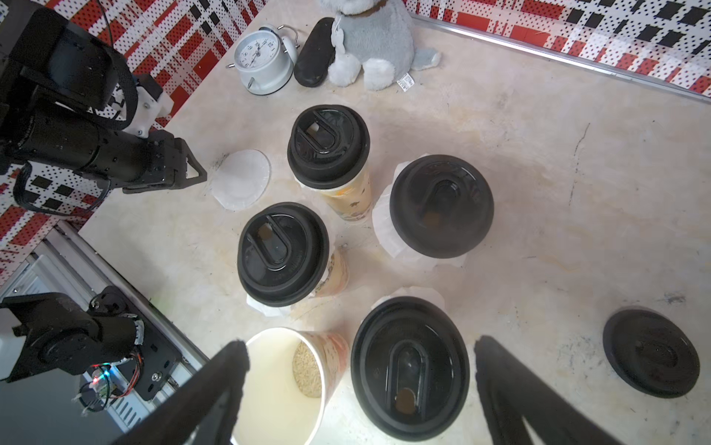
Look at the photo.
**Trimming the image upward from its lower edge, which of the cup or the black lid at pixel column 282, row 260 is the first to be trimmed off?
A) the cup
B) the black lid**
B

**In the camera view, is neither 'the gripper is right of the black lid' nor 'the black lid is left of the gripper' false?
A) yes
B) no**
A

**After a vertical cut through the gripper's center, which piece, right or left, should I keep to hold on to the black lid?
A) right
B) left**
B

